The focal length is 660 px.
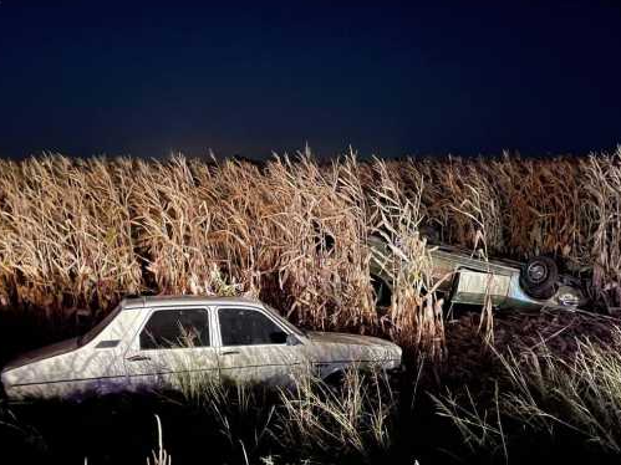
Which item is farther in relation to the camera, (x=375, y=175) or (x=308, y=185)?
(x=375, y=175)

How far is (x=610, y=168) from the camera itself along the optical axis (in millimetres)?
9071

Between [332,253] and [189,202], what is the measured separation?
1995 millimetres

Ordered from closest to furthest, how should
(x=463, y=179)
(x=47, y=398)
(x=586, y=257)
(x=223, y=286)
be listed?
(x=47, y=398)
(x=223, y=286)
(x=586, y=257)
(x=463, y=179)

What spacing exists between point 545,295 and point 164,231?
502cm

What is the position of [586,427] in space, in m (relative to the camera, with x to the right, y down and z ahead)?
(1.89, 1.33, 4.37)

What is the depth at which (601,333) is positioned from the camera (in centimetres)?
775

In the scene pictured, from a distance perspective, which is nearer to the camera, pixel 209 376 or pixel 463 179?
pixel 209 376

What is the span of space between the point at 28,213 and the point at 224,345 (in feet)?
15.5

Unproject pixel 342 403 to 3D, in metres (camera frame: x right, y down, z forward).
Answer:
(0.25, 1.29, 4.95)

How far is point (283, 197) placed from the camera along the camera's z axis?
8.49m

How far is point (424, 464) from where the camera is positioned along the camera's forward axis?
426 centimetres

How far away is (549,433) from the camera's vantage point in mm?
4367

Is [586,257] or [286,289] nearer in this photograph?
[286,289]

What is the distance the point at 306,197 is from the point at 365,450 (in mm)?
4164

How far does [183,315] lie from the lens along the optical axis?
5.82 meters

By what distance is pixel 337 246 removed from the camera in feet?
25.6

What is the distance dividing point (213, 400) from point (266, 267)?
3.23 metres

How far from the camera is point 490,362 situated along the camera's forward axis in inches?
262

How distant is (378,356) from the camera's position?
6.11m

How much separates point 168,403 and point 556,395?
10.3 feet

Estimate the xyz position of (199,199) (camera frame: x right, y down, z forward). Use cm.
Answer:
(-150, -45, 900)

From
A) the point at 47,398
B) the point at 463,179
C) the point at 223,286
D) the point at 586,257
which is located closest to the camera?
the point at 47,398
